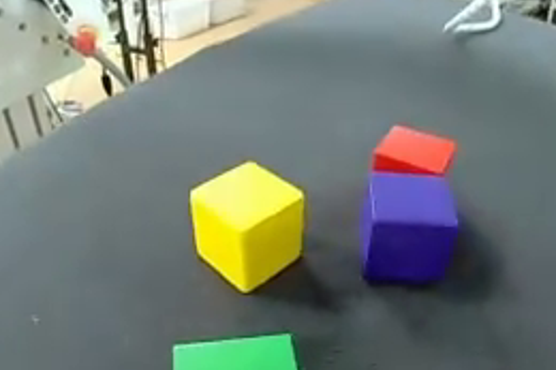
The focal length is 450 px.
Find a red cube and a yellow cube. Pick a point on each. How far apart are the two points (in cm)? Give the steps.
Red cube: pixel (413, 152), depth ~ 18.1 cm
Yellow cube: pixel (246, 208), depth ~ 14.9 cm
Offset in the image plane ~ 7.0 cm
Depth offset = 18.1 - 14.9 = 3.2 cm
Total distance = sqrt(offset in the image plane**2 + depth offset**2) = sqrt(7.0**2 + 3.2**2) = 7.7 cm
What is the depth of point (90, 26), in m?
0.459
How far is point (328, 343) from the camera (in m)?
0.147
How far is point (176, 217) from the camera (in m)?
0.195
